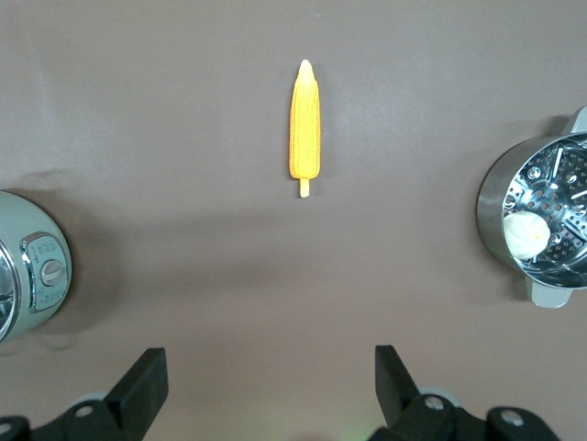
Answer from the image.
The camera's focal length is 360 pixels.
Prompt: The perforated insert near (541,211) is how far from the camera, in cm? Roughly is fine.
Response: I'd say 59 centimeters.

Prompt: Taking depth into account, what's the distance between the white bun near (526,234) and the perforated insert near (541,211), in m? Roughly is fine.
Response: Around 0.07 meters, point to point.

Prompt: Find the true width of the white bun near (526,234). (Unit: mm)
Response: roughly 72 millimeters

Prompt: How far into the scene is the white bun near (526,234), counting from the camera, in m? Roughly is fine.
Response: It's 0.56 meters away.

